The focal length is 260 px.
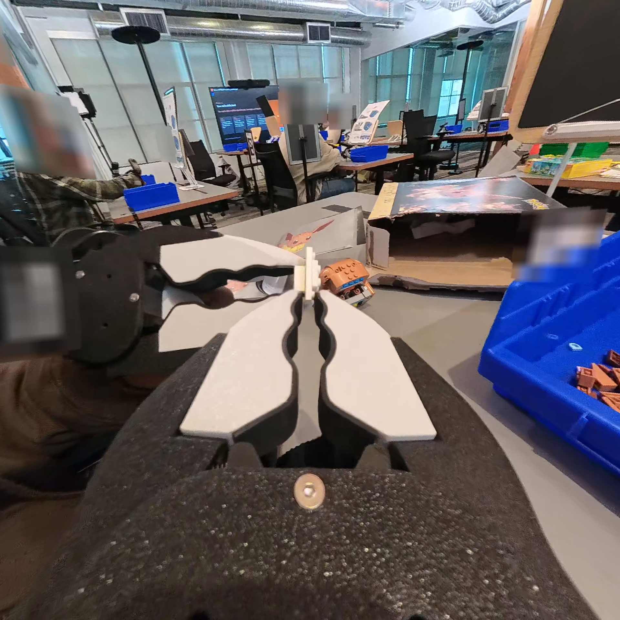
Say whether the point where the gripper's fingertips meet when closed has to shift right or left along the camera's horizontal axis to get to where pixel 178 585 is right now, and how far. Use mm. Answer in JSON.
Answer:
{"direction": "left", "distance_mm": 19}

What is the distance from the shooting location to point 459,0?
4.680 m

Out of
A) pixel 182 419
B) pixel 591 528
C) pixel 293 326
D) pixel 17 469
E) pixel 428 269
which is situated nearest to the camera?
pixel 182 419

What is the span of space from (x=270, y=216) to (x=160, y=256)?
25.93 inches

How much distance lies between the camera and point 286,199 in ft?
8.052

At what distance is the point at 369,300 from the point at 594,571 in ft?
0.908

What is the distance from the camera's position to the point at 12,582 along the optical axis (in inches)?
5.71

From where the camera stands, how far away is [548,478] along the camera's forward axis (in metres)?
0.169

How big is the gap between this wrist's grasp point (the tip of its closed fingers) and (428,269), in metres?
0.326

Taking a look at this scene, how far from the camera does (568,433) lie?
162 mm

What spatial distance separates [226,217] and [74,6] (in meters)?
3.787

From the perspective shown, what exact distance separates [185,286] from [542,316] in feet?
0.898

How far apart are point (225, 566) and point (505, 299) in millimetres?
211

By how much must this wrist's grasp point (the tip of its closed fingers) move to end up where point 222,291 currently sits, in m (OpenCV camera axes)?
(-0.067, -0.006, 0.056)

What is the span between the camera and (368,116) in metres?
2.645

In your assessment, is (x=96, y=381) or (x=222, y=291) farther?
(x=96, y=381)

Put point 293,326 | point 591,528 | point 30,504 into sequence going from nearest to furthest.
point 293,326 → point 591,528 → point 30,504

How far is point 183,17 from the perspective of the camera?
4.502 meters

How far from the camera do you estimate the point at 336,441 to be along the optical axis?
0.075m

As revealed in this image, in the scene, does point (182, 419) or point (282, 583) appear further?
point (182, 419)

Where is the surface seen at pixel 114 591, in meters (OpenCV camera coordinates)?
(-0.029, 0.041, 0.038)

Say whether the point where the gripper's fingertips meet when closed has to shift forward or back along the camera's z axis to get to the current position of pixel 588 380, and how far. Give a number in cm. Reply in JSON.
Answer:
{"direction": "forward", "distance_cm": 6.4}

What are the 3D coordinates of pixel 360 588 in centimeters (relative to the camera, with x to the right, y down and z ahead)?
(0.8, 4.2, 3.9)

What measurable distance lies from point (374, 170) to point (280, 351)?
9.332 ft

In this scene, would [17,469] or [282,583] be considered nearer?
[282,583]

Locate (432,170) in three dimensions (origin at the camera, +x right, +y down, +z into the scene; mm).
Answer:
(1914, -2166, 4053)

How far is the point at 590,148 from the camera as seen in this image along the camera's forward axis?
4.700ft
